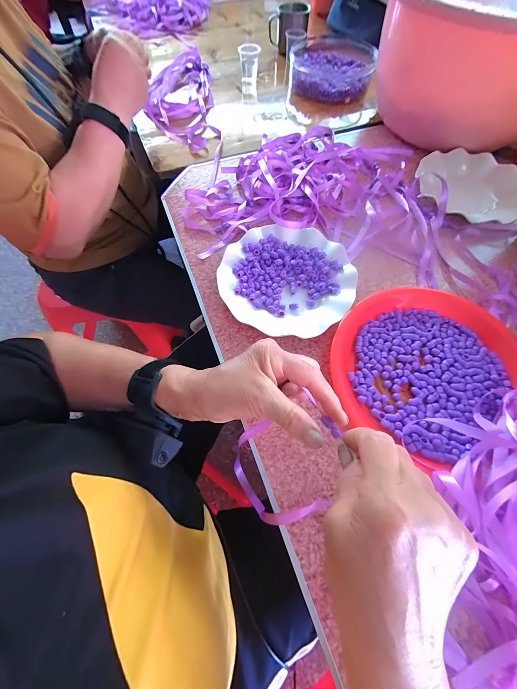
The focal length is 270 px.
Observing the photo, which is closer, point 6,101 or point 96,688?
point 96,688

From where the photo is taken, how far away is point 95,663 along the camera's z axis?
153 millimetres

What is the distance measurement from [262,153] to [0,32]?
0.391 metres

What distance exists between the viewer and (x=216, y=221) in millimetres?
432

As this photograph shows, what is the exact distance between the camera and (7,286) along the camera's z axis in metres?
1.286

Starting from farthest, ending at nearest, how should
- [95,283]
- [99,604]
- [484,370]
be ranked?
[95,283] → [484,370] → [99,604]

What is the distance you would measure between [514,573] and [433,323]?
25.0 cm

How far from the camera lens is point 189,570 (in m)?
0.236

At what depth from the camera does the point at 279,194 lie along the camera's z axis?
0.444m

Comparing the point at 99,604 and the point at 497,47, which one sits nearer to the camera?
the point at 99,604

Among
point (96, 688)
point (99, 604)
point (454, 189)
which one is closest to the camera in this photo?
point (96, 688)

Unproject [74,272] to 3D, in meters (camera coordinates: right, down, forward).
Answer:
(-0.391, -0.153, 0.566)

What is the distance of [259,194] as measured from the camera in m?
0.443

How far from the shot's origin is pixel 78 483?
203 millimetres

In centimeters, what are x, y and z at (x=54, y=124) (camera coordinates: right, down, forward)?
(-30.4, -32.7, 39.5)

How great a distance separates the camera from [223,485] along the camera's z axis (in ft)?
2.746

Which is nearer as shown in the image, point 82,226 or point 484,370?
point 484,370

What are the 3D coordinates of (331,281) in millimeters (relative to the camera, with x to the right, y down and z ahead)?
(100, -88, 368)

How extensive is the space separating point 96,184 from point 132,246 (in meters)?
0.205

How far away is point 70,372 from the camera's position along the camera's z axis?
28.7 centimetres

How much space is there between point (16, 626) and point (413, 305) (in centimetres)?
44.3

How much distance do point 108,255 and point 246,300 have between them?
0.392 m

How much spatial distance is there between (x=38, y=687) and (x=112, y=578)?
2.09 inches
